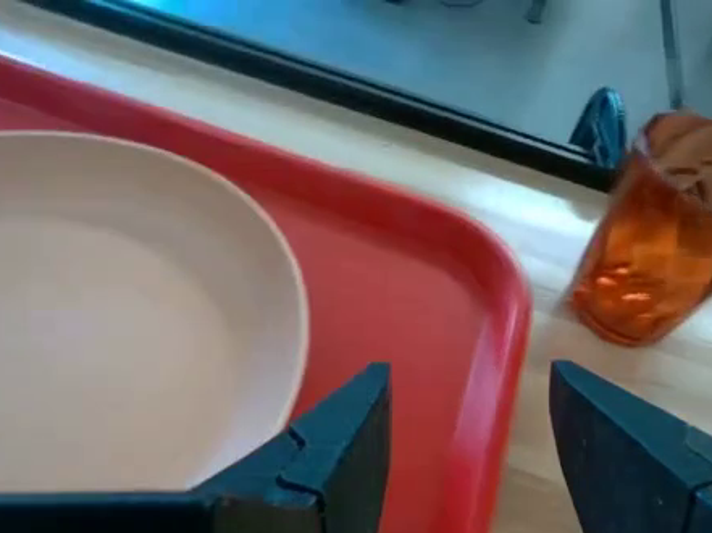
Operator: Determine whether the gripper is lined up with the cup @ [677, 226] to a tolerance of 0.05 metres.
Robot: nope
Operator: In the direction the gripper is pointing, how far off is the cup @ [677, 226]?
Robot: 0.155 metres
